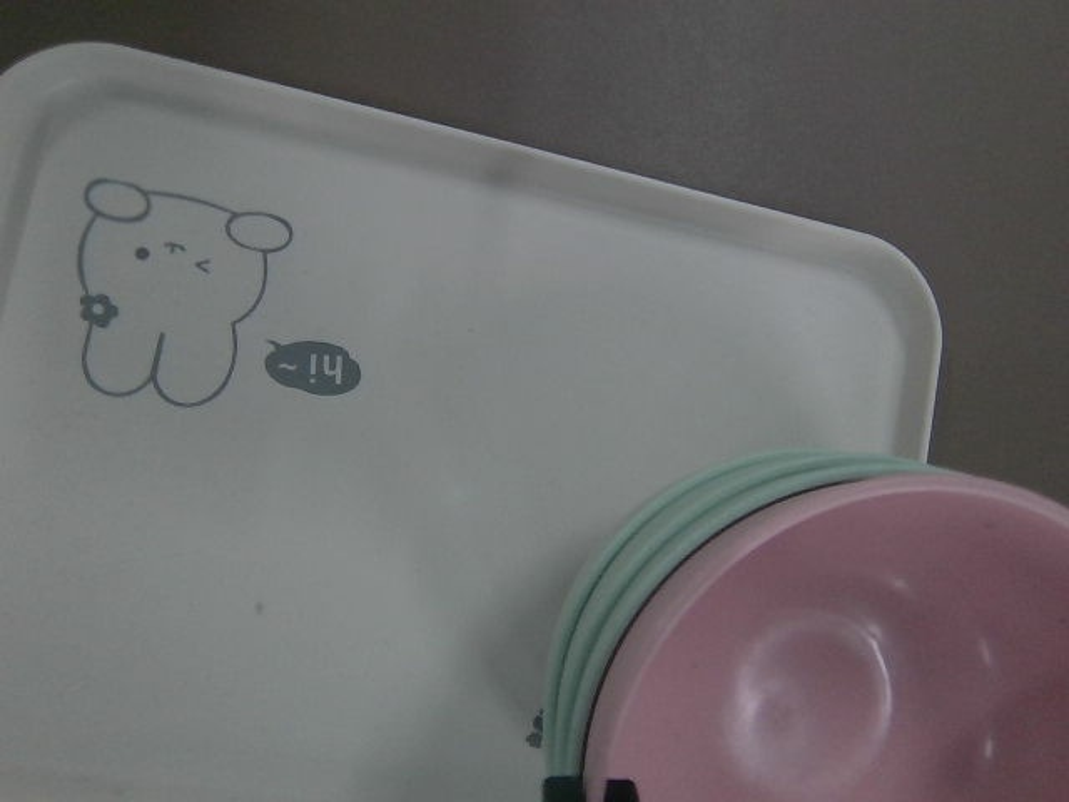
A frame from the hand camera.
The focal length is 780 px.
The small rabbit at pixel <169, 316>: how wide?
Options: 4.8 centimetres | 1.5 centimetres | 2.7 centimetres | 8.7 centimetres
4.8 centimetres

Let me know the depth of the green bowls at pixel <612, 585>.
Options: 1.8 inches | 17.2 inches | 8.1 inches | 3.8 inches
8.1 inches

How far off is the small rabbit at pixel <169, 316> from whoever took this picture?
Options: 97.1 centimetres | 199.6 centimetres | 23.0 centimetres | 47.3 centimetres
23.0 centimetres

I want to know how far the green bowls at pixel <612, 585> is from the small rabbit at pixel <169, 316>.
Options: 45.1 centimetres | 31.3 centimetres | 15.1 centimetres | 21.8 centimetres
15.1 centimetres

